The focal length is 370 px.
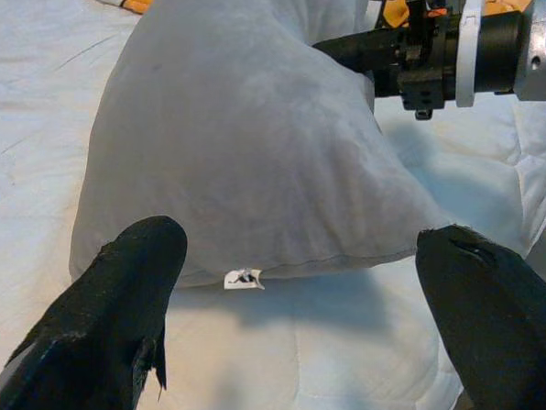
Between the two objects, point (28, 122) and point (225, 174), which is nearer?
point (225, 174)

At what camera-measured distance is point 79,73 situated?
1.660ft

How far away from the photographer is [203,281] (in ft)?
0.775

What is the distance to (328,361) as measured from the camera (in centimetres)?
26.0

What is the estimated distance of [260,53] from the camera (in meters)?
0.210

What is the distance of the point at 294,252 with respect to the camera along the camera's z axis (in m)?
0.205

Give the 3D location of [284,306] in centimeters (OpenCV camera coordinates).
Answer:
(0.9, 7.7, 28.3)

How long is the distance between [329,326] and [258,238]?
111mm

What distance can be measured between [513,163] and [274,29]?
1.018 ft

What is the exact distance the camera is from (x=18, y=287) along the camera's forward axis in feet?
0.977

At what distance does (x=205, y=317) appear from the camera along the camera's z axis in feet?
0.911

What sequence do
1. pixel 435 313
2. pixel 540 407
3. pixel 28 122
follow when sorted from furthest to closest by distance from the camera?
1. pixel 28 122
2. pixel 435 313
3. pixel 540 407

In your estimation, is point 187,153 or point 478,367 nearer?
point 478,367

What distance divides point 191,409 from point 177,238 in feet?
0.626

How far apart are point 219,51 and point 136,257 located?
0.166 metres

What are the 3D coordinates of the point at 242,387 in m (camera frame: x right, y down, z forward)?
(-0.021, 0.122, 0.248)

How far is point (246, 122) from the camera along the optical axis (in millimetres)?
192

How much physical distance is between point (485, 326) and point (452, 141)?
1.215ft

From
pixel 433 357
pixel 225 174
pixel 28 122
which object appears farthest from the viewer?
pixel 28 122

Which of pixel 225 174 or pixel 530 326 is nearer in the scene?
pixel 530 326

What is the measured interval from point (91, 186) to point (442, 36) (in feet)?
0.789

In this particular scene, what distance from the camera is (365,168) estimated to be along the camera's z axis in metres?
0.182

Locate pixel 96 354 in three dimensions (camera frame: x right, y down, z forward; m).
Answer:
(-0.028, 0.024, 0.059)
